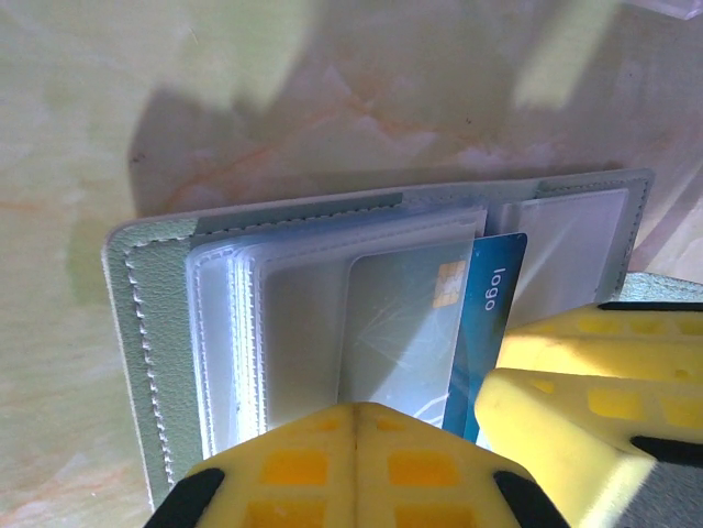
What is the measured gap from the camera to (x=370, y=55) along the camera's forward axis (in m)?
0.082

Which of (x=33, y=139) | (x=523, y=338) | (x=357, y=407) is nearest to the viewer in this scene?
(x=33, y=139)

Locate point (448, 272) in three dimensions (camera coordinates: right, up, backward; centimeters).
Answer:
(2.2, -0.2, -9.6)

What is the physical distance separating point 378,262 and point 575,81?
78mm

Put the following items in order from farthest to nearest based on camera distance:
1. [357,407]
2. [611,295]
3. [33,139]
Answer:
[611,295] → [357,407] → [33,139]

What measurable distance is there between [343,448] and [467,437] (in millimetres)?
68

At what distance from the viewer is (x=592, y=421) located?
84mm

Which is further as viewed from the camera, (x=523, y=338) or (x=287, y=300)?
(x=523, y=338)

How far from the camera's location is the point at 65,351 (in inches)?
2.88

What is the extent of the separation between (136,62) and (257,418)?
0.065 metres

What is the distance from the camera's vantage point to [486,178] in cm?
11.0

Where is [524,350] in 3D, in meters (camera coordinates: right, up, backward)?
(0.049, -0.024, -0.121)

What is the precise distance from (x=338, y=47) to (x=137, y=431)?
0.261 feet

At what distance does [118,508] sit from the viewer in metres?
0.090

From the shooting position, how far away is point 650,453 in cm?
7.5

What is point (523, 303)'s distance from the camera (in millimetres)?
126

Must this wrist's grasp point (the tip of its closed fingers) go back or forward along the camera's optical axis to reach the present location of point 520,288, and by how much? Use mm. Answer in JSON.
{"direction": "forward", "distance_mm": 27}

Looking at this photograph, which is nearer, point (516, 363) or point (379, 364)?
point (379, 364)

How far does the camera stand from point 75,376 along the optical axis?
7.6 centimetres

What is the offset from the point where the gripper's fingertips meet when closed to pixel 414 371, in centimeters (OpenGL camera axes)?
(1.4, 0.4, -0.7)

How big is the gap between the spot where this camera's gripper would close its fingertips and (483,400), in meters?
0.036

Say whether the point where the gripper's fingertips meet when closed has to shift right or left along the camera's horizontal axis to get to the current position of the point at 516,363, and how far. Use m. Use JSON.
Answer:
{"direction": "right", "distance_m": 0.046}

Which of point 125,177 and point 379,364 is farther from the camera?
point 379,364

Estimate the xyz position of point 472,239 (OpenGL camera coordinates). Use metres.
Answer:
(0.027, 0.005, -0.097)

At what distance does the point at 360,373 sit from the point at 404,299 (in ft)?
0.061

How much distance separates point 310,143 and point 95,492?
8.2 centimetres

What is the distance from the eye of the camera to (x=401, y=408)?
105 millimetres
